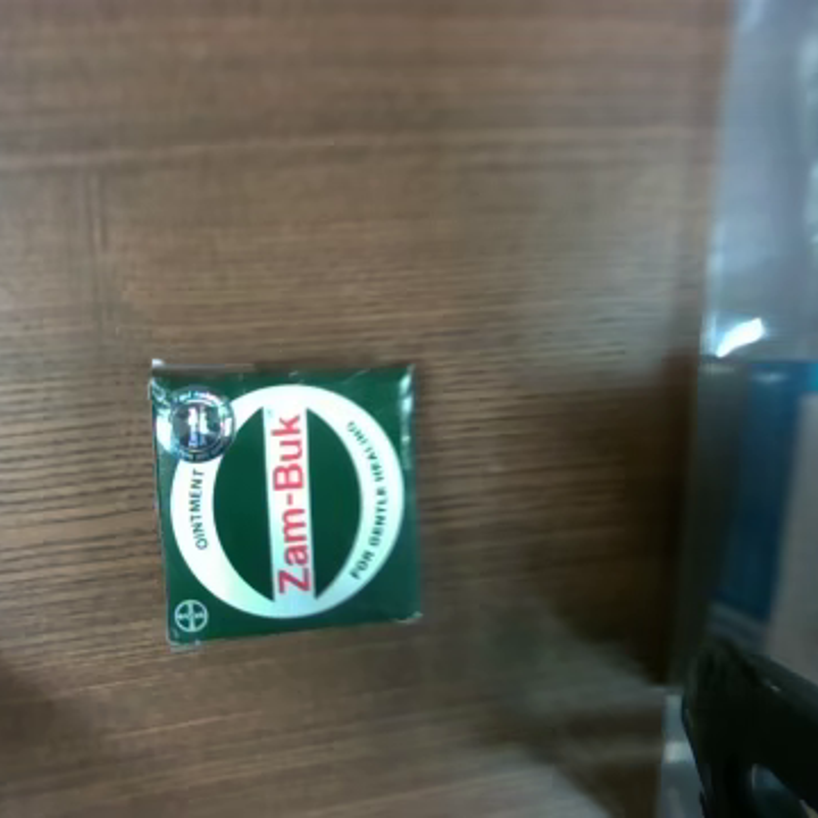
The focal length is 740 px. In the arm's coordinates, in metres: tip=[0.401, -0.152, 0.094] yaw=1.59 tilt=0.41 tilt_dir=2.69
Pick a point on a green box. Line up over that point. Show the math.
Green box: pixel (285, 451)
Spot straight below the gripper: (263, 519)
Error right in the image ≈ 0.005 m
Error up in the image ≈ 0.016 m
Image right, in the arm's axes = (cos(yaw), sin(yaw)) = (cos(1.59), sin(1.59)) = (-0.019, 1.000)
Image up, in the arm's axes = (-sin(yaw), cos(yaw)) = (-1.000, -0.019)
Move = error right * image right + error up * image up = 0.005 * (-0.019, 1.000) + 0.016 * (-1.000, -0.019) = (-0.016, 0.005) m
New position = tip + move = (0.401, -0.152) + (-0.016, 0.005) = (0.385, -0.147) m
Distance to move = sqrt((-0.016)^2 + 0.005^2) = 0.017 m
Lined up already (within 0.02 m)? 0.017 < 0.02, so yes
